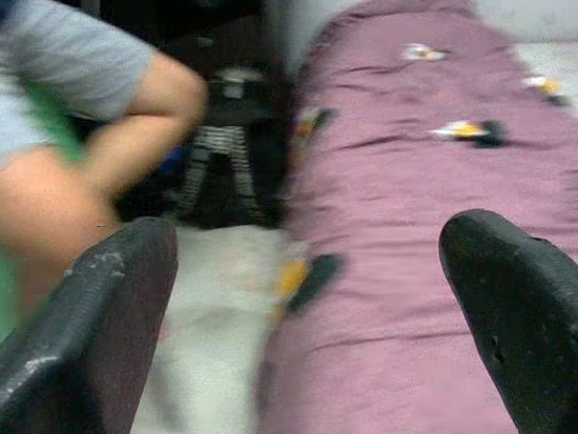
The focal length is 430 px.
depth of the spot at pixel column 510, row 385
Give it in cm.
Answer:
Roughly 7.8 cm
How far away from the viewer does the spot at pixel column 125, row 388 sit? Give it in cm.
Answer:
Roughly 7.3 cm
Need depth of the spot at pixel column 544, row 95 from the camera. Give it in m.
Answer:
Roughly 0.890 m
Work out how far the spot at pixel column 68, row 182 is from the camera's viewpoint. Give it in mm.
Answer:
Roughly 509 mm
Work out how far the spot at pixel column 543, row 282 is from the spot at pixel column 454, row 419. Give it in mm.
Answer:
Roughly 299 mm
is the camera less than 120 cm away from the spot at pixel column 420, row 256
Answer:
Yes
